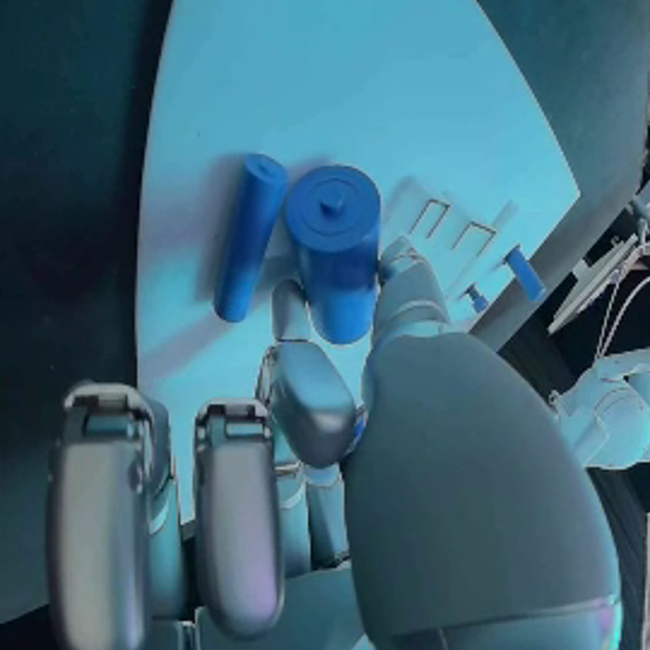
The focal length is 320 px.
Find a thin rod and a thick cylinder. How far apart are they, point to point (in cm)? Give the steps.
Thin rod: at (251, 237), depth ~ 9.6 cm
Thick cylinder: at (338, 241), depth ~ 10.3 cm
Gap in the image plane ~ 2.7 cm
Depth gap = 10.3 - 9.6 = 0.7 cm
Straight-line distance = sqrt(gap in the image plane**2 + depth gap**2) = sqrt(2.7**2 + 0.7**2) = 2.8 cm
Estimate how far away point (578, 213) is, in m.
0.339
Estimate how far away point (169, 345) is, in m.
0.126
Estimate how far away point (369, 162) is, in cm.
12.0
